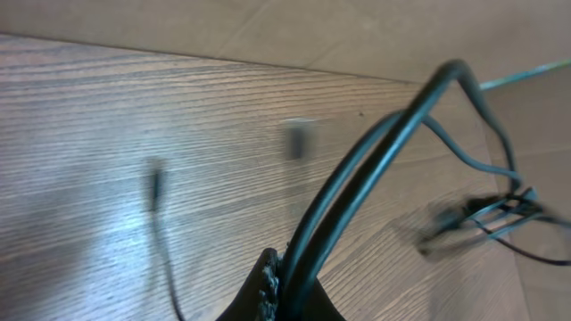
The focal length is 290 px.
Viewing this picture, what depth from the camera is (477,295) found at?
0.66 meters

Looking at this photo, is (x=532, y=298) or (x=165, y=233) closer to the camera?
(x=165, y=233)

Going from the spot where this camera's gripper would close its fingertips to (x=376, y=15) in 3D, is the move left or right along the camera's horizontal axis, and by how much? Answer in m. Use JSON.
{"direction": "right", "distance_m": 0.101}

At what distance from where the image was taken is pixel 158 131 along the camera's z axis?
0.28 metres

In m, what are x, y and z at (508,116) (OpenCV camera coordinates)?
(0.652, -0.131, 0.841)

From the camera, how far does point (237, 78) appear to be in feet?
1.14

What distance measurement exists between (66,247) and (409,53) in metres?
0.49

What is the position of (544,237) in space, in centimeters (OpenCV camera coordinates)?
(72.9, 21.7, 81.0)

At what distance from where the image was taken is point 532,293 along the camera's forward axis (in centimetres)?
84.8

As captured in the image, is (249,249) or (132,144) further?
(249,249)

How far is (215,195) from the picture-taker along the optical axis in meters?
0.30

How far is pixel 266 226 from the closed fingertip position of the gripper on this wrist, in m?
0.25

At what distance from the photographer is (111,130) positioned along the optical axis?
0.834 feet

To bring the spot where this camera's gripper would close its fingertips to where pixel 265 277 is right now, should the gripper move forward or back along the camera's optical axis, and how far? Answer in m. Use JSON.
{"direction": "back", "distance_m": 0.024}

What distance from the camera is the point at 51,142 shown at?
0.23m

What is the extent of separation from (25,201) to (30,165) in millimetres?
27

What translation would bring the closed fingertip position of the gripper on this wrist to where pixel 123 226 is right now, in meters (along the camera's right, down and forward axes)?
(-0.139, 0.022, 0.152)

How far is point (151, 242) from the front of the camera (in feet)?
0.85

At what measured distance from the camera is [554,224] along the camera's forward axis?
2.597 feet

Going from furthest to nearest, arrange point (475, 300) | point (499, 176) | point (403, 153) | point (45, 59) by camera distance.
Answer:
point (499, 176)
point (475, 300)
point (403, 153)
point (45, 59)

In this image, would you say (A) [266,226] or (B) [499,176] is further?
(B) [499,176]

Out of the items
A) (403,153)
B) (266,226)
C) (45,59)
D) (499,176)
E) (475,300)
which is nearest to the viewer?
(45,59)

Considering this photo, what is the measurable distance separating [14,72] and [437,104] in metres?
0.75

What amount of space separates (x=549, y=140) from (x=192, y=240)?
95.7cm

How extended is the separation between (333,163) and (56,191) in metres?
0.32

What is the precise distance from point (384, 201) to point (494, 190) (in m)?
0.58

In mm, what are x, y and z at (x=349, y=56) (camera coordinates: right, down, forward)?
(90, -149, 414)
